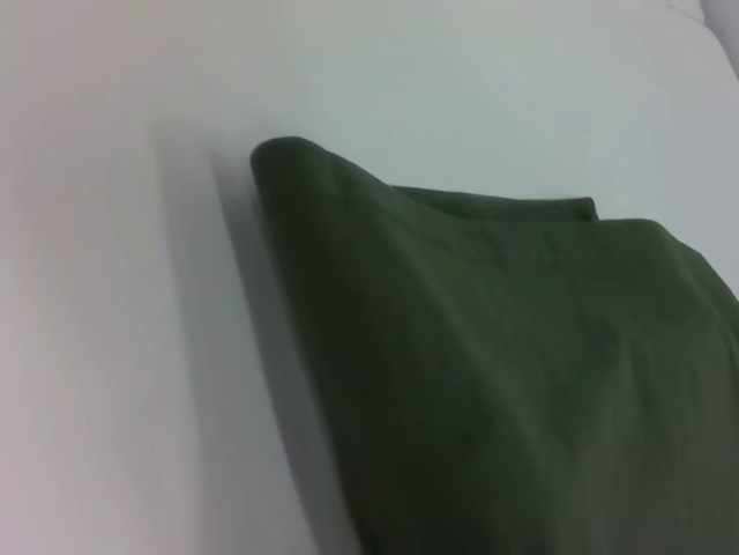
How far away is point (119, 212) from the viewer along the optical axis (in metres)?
0.184

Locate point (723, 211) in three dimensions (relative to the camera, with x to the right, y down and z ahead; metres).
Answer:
(0.265, -0.052, 0.521)

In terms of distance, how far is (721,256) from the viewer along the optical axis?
0.482 meters

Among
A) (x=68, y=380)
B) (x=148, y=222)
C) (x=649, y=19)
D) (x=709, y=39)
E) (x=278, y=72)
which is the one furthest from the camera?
(x=709, y=39)

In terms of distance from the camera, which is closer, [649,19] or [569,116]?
[569,116]

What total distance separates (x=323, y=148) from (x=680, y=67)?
46.2 centimetres

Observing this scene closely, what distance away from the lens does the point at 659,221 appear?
43.2 centimetres

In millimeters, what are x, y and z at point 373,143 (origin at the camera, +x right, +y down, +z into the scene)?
(5, -53, 268)

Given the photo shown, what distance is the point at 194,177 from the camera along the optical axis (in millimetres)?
205

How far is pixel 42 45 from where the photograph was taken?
0.614 feet

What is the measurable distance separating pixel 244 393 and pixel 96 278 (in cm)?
4.8

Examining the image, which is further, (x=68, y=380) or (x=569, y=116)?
(x=569, y=116)

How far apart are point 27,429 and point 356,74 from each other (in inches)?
7.21

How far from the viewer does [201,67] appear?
223mm

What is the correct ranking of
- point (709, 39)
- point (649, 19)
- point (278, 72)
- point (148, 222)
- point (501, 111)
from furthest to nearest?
point (709, 39) > point (649, 19) > point (501, 111) > point (278, 72) > point (148, 222)

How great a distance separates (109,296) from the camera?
17.3cm

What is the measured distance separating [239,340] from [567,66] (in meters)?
0.312

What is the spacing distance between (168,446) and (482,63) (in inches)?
10.12

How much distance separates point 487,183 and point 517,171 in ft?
0.098

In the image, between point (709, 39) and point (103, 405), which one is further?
point (709, 39)

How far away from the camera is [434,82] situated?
0.314 meters

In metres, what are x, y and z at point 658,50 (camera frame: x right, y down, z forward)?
(0.232, -0.181, 0.555)

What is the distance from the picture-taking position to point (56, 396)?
6.15 inches
